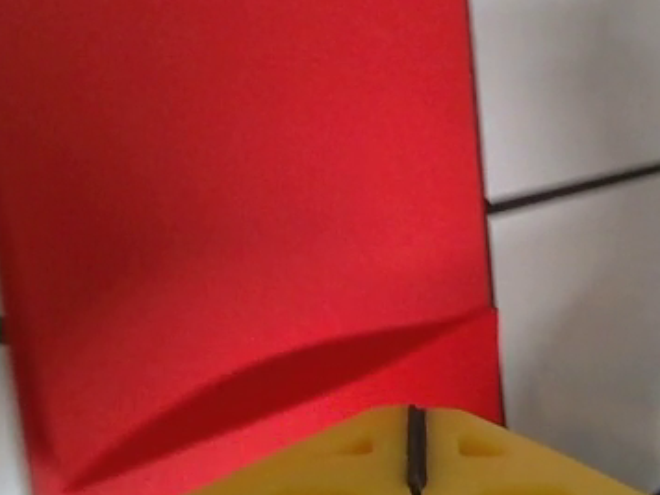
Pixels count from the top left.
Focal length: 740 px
Input: what depth is the paper at (x=206, y=82) at
Give it in cm. Tell me briefly.
Output: Around 12.4 cm.
Input: Depth of the spot at pixel (x=568, y=393) from the viewer? Give it in cm. Answer in a sentence.
Output: I'd estimate 19.2 cm.
Input: how far the paper at (x=206, y=82) from the spot at pixel (x=590, y=101)
Give it in cm. Tell me briefly.
Output: Best guess: 11.3 cm.
Input: Looking at this photo, would you say the spot at pixel (x=510, y=455) is nearer to the camera than the spot at pixel (x=299, y=65)?
Output: yes
Input: What's nearer the camera in this picture, the spot at pixel (x=614, y=78) or the spot at pixel (x=230, y=436)? Answer in a sentence.
Output: The closer one is the spot at pixel (x=230, y=436).
Input: So how far away from us is the spot at pixel (x=590, y=101) in this picture? Give it in cm. Tell me briefly.
Output: Somewhere near 19.0 cm.
